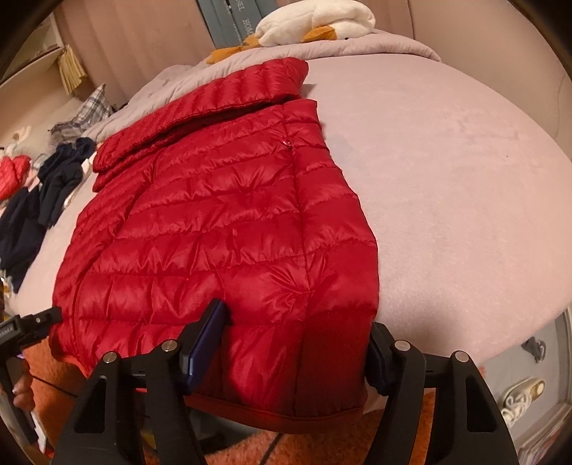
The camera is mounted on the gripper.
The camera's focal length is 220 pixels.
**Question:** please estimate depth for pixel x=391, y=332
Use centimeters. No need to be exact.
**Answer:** Its depth is about 10 cm.

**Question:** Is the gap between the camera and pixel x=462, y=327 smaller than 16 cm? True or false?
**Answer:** true

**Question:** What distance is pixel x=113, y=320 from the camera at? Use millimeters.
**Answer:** 111 mm from the camera.

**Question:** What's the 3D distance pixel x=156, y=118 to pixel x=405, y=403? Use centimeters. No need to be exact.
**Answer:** ~42 cm

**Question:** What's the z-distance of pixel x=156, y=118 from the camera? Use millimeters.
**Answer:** Maybe 272 mm.

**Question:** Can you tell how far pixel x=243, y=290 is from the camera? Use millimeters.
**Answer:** About 110 mm.

